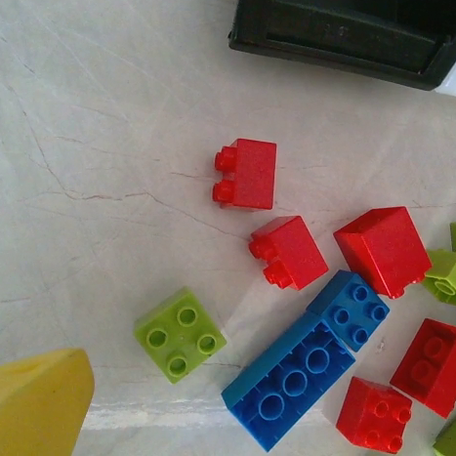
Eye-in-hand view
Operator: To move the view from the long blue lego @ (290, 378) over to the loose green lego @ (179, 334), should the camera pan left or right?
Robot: left
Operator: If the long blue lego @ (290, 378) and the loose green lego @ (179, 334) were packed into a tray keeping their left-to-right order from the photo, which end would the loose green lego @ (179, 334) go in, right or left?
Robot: left
